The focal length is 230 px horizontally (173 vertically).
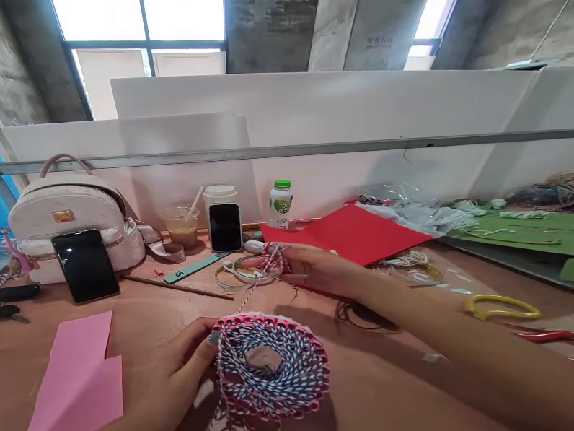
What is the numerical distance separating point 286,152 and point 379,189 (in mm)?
352

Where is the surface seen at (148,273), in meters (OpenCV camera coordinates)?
(-0.282, 0.163, 0.415)

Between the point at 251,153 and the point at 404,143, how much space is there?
45.0cm

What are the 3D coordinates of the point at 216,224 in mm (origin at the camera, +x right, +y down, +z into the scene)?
(-339, 55, 1075)

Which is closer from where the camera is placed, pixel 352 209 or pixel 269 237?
pixel 269 237

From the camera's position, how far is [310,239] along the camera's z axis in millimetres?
654

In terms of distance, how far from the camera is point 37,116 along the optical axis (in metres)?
1.888

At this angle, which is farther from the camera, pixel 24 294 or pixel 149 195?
pixel 149 195

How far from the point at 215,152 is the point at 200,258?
0.340 meters

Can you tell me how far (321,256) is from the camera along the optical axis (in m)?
0.319

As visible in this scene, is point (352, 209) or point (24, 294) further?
point (352, 209)

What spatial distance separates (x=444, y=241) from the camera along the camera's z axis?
2.370 ft

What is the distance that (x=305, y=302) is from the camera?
41.9cm

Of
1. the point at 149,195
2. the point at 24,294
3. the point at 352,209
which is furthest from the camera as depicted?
the point at 352,209

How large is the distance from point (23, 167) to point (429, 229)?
38.16 inches

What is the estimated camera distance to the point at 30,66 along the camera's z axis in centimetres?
168.7

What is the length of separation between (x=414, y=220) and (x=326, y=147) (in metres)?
0.329

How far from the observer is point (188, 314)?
0.338 m

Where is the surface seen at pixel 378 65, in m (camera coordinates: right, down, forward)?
(0.594, -1.420, 1.969)

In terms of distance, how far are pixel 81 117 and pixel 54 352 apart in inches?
160.99

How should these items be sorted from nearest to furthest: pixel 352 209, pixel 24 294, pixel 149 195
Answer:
pixel 24 294, pixel 149 195, pixel 352 209

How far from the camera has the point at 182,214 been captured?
49.8 cm

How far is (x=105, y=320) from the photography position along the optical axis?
0.284 m
